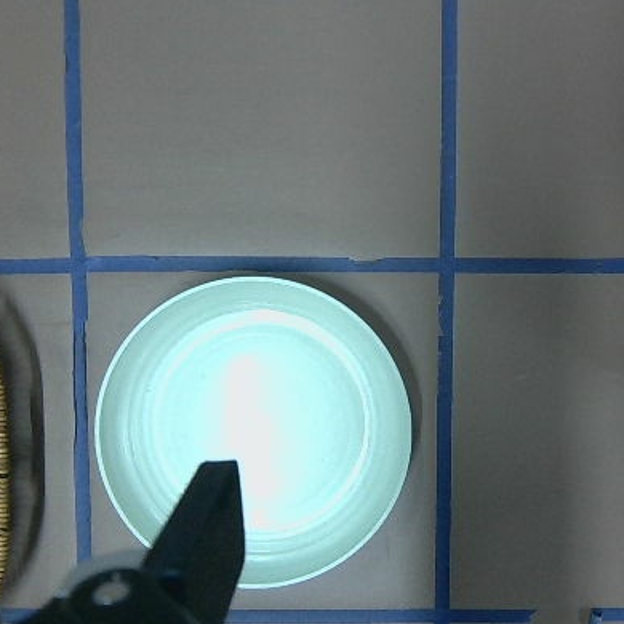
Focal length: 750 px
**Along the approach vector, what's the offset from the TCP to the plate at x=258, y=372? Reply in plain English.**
I'd say 31.3 centimetres.

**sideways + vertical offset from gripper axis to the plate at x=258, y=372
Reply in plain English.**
To line the gripper up with the plate at x=258, y=372 in its own frame, it should move 11.7 centimetres to the left and 7.3 centimetres down.

